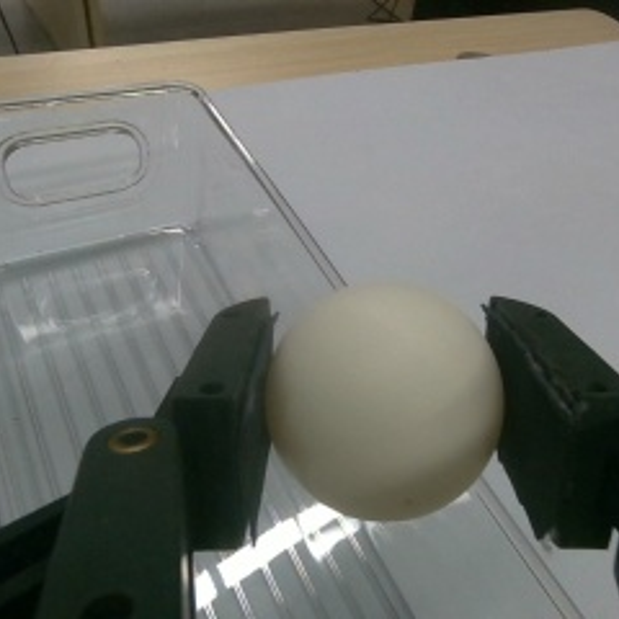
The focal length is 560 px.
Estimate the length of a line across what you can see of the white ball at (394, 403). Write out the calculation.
Real span: about 3.5 cm
Opposite edges: (266, 403), (501, 403)
Span in the image = 501 - 266 = 235 px
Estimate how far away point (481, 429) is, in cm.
7.7
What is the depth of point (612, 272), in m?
0.308
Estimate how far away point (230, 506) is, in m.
0.074
